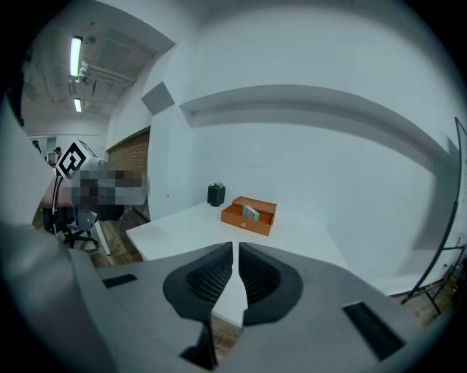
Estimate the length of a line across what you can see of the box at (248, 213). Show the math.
Actual span ≈ 28.7 cm
Endpoints: (227, 207), (273, 220)
Span in pixels = √((273 - 227)² + (220 - 207)²) = 48 px
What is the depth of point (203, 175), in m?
0.979
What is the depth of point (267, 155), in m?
0.736
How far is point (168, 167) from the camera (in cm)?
87.5
